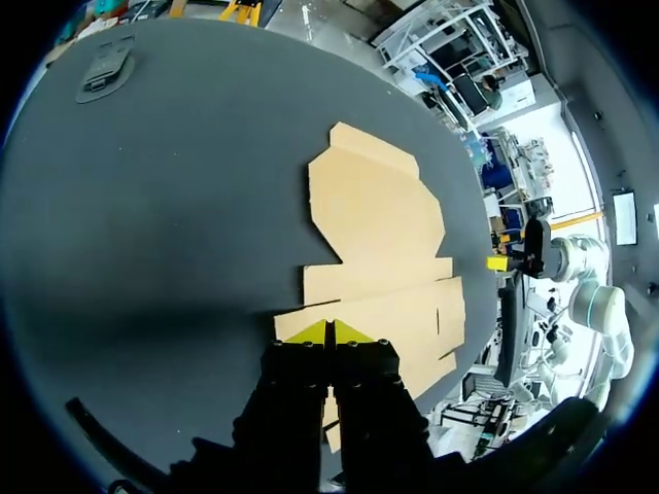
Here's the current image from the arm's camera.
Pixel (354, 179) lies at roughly 25cm from the camera.
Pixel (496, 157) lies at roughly 315cm from the camera.
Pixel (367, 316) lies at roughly 23cm from the camera.
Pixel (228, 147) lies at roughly 17cm from the camera.
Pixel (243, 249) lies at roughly 17cm from the camera.
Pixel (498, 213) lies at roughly 293cm from the camera.
